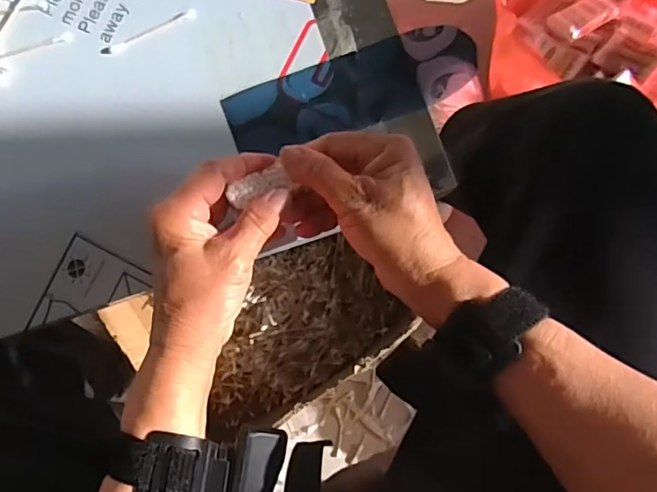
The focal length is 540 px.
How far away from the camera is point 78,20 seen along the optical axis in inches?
16.17

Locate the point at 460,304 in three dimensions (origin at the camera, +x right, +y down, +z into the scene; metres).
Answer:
(0.066, 0.030, 0.288)

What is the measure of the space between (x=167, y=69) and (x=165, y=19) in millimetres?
42

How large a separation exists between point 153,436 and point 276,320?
48.5 cm

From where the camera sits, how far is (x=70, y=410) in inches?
16.51

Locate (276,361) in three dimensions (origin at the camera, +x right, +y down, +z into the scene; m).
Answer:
(-0.077, 0.162, 0.760)

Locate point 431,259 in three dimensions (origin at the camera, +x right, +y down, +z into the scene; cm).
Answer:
(5.3, 0.7, 29.4)

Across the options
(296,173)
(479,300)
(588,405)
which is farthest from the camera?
(296,173)

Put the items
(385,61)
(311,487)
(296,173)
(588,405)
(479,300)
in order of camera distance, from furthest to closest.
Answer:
1. (385,61)
2. (311,487)
3. (296,173)
4. (479,300)
5. (588,405)

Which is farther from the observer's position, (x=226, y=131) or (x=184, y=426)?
(x=226, y=131)

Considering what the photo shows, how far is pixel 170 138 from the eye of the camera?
0.410 metres

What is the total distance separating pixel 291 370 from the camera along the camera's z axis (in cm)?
76.1

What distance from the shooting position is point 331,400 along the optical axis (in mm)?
839

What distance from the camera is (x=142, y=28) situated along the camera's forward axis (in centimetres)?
41.2

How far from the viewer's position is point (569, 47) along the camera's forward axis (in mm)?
800

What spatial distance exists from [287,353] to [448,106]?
42.4 centimetres

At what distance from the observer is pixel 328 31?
1.362ft

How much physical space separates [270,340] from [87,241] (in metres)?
0.395

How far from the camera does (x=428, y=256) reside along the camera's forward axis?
0.967 ft

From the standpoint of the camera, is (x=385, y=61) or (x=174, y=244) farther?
(x=385, y=61)

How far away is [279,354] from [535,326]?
51.8cm

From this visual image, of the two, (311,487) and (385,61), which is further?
(385,61)

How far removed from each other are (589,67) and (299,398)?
0.622 metres
